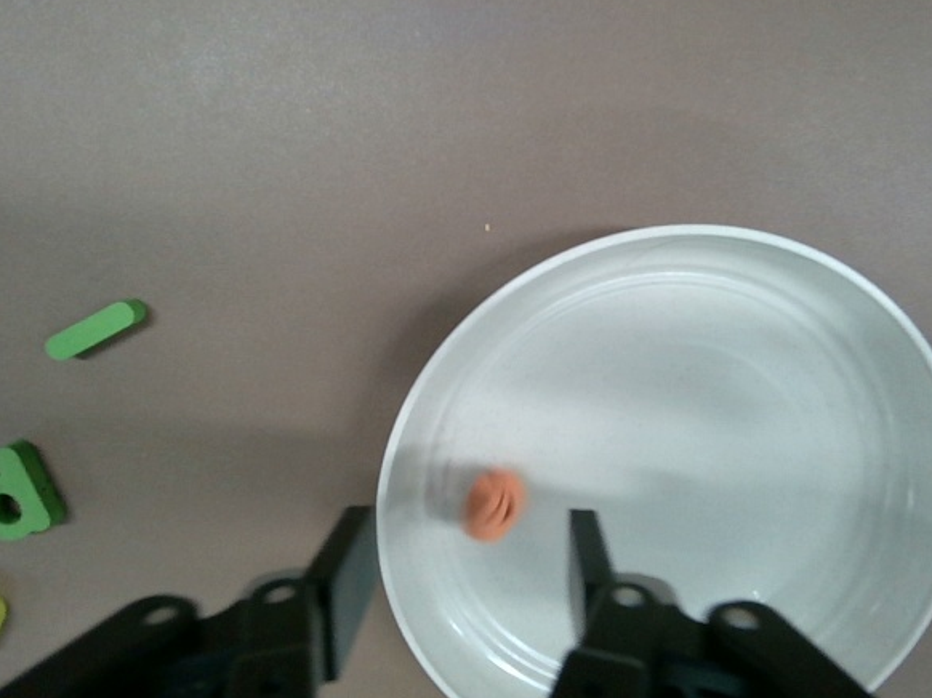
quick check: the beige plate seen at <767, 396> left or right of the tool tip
right
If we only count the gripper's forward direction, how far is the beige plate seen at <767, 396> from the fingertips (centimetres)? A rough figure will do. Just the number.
6
